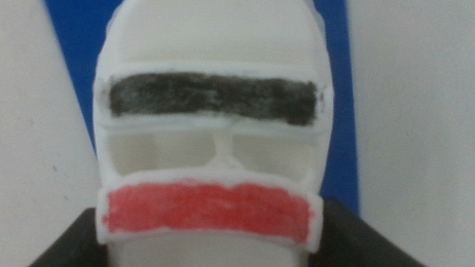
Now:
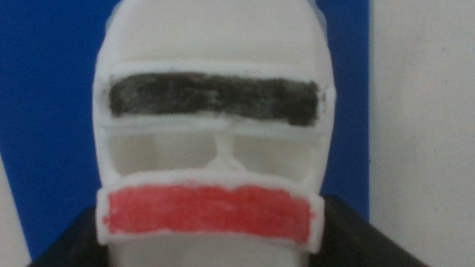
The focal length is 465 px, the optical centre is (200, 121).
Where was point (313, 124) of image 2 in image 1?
moved
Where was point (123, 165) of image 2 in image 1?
moved
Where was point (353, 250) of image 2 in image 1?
on the gripper
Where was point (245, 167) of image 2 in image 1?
moved
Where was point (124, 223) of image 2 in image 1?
moved
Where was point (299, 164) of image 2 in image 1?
moved
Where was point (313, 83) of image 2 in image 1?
moved
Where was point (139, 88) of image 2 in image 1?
moved
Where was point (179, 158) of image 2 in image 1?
moved
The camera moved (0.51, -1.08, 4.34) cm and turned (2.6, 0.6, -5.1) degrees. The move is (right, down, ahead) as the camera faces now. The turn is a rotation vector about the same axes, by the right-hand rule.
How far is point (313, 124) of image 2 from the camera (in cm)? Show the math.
Match in image 1: it moved, so can't triangulate
Depth by eye ≈ 10.5 cm
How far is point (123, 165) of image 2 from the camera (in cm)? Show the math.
Match in image 1: it moved, so can't triangulate
Depth by eye ≈ 10.5 cm
